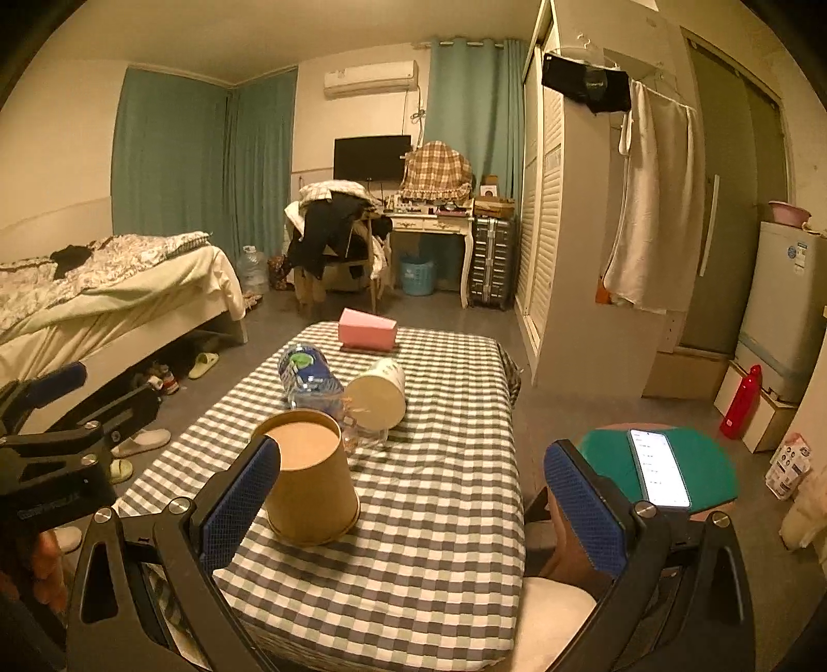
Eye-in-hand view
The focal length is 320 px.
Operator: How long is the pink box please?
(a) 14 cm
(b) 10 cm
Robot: b
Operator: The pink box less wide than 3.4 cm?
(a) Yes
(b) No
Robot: b
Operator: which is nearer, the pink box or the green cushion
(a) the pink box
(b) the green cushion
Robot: b
